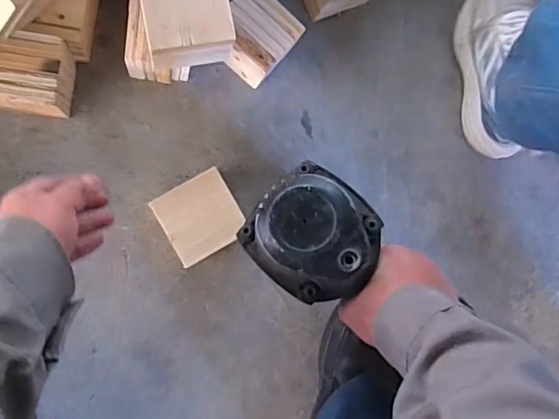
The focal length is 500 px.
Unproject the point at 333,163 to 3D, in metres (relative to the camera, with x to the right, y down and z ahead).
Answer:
(0.077, -0.067, 0.727)

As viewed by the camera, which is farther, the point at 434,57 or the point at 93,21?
the point at 434,57

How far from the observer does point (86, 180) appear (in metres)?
0.441

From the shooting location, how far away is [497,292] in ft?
2.585

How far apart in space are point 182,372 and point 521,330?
51.0 cm

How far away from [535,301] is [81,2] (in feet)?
2.519

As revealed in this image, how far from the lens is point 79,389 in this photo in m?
0.630

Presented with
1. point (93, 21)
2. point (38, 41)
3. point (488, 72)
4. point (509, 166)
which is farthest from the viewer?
point (509, 166)

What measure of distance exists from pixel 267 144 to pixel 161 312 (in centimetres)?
27.3

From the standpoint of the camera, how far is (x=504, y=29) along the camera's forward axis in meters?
0.704

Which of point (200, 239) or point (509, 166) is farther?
point (509, 166)

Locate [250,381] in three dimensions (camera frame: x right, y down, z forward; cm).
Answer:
(-4.0, 23.0, 67.8)

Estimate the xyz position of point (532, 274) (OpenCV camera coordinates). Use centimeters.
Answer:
(37.9, 9.8, 79.0)

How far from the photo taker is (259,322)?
692mm

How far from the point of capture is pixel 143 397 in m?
0.655

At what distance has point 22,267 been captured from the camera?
1.142 ft

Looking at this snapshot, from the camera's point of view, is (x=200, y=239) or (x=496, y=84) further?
(x=496, y=84)

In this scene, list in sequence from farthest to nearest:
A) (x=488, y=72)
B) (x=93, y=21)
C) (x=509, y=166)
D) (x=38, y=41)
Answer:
(x=509, y=166) → (x=488, y=72) → (x=93, y=21) → (x=38, y=41)

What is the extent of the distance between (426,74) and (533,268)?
0.336 meters

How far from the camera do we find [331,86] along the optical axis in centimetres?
71.4

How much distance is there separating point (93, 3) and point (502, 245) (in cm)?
68.4

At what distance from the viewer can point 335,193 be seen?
1.369 ft

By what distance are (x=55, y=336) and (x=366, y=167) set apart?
0.488m
